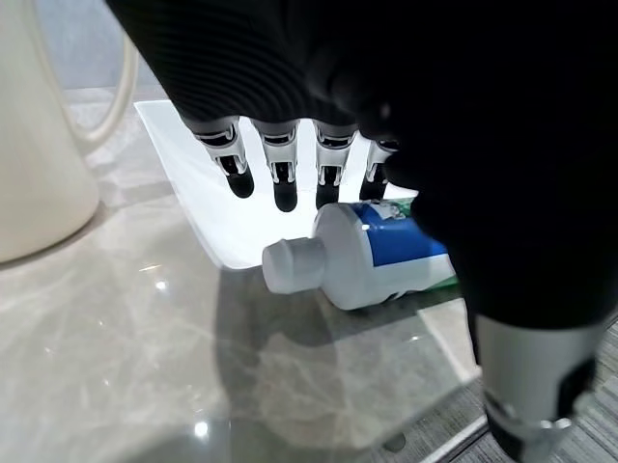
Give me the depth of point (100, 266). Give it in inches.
~5.7 inches

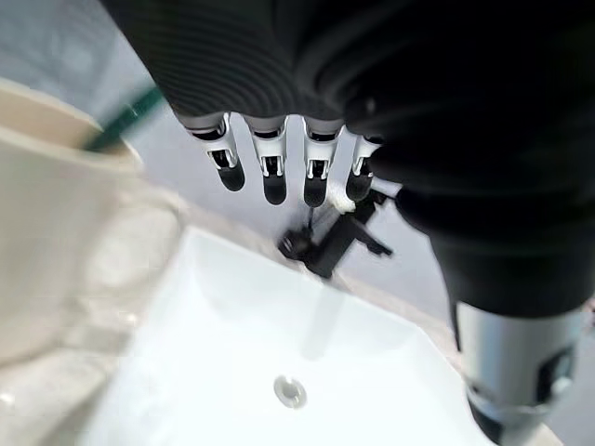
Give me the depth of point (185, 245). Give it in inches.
~13.3 inches

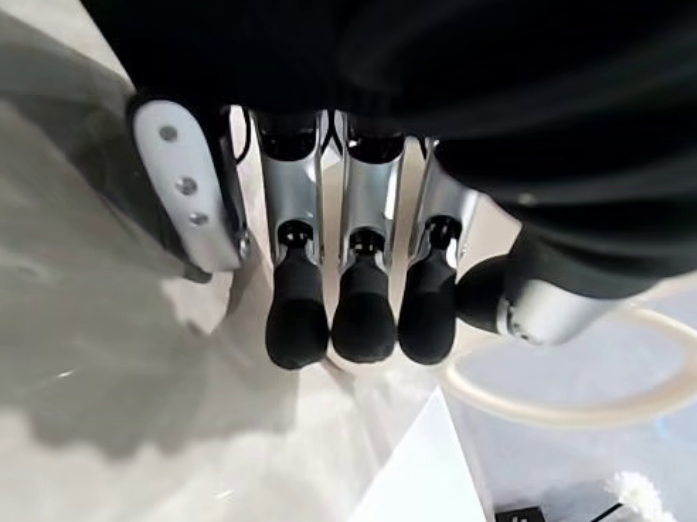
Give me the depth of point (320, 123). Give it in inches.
~4.8 inches

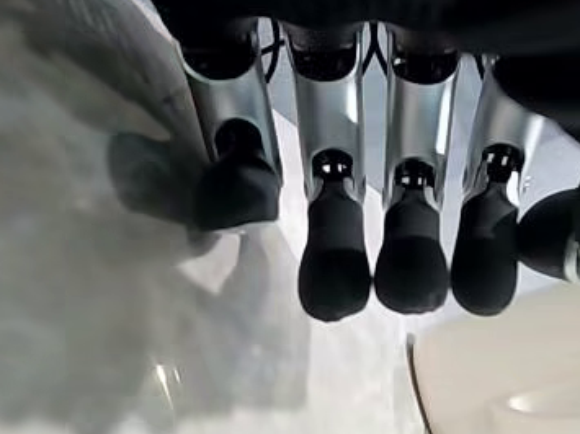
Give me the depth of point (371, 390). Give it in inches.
~6.6 inches

